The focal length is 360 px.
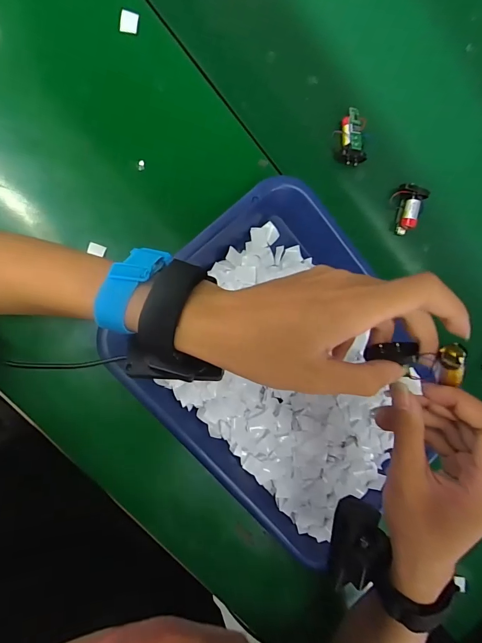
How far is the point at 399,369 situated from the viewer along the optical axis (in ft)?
0.734

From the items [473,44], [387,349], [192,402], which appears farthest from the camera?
[473,44]

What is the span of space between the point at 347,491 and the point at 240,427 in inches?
5.51

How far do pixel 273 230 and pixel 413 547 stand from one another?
0.963ft

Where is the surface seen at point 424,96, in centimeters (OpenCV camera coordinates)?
(23.9, -29.3, 47.2)

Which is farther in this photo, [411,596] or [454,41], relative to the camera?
[454,41]

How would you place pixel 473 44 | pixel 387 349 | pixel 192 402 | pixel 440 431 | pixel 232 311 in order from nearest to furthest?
pixel 232 311, pixel 387 349, pixel 440 431, pixel 192 402, pixel 473 44

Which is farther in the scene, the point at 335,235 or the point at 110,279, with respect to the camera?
the point at 335,235

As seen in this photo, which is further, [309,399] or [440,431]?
[309,399]

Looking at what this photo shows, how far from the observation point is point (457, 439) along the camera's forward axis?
247 millimetres

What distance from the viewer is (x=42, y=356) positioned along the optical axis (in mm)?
339

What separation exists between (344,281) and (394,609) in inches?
9.65

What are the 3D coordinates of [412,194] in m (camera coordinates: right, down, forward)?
(0.188, -0.139, 0.397)

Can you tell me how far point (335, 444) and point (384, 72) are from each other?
0.497m

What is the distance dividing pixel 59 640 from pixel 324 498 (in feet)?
0.847

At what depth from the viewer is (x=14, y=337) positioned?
0.330 m

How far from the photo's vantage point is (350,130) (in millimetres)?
374

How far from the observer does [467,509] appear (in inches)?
8.57

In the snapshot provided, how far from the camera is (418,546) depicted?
0.767ft

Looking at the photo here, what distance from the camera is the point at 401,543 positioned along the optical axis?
0.243 m

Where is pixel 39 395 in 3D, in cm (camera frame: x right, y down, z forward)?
(-19.0, 7.0, 34.2)

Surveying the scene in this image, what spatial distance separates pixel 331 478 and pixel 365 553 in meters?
0.104

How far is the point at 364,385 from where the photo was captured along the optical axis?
8.14 inches
